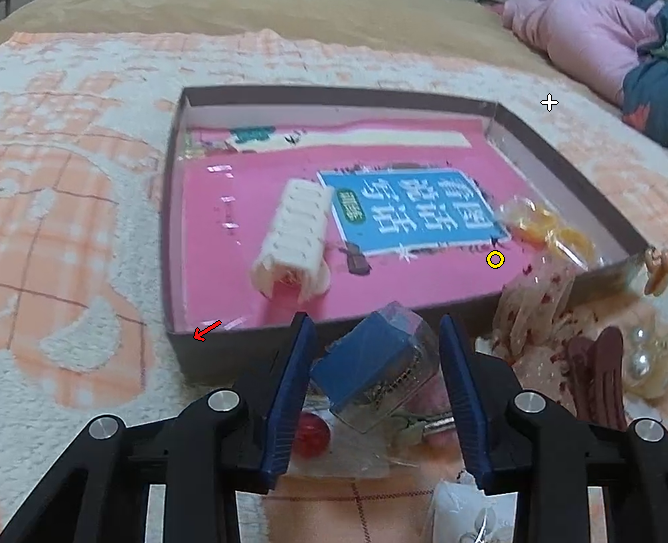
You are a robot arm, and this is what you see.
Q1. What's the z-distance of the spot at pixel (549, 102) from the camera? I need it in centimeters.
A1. About 53.0 cm.

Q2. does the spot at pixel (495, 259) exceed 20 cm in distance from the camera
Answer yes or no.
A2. Yes.

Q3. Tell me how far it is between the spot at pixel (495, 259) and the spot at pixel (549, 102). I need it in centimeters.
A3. Just about 43.9 cm.

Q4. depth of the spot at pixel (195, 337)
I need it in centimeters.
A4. Maybe 14.0 cm.

